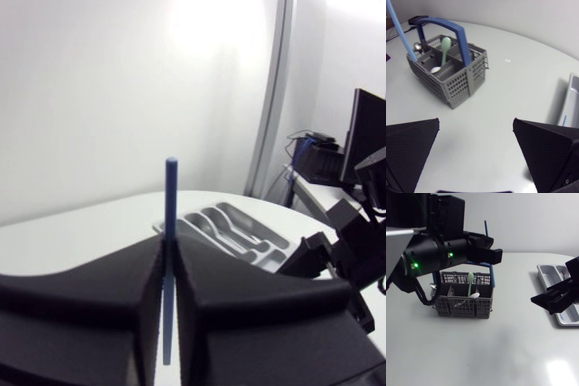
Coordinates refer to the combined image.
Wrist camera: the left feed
what is distance of pixel [330, 73] to the camera
Answer: 172.4 centimetres
The thin blue-handled utensil at [170, 217] and pixel [156, 137]: which is further from the camera?
Answer: Pixel [156, 137]
What's the depth to pixel [111, 31]?
Answer: 55.9 centimetres
Is pixel [286, 58] at less than 200 centimetres from the camera? Answer yes or no.
Answer: Yes
Estimate how far from the lens pixel [203, 202] is.
Answer: 88.6 centimetres
Say the depth of pixel [167, 23].
Answer: 66.9 centimetres
Looking at this photo, what's the depth of pixel [333, 140]?
Answer: 122.7 centimetres
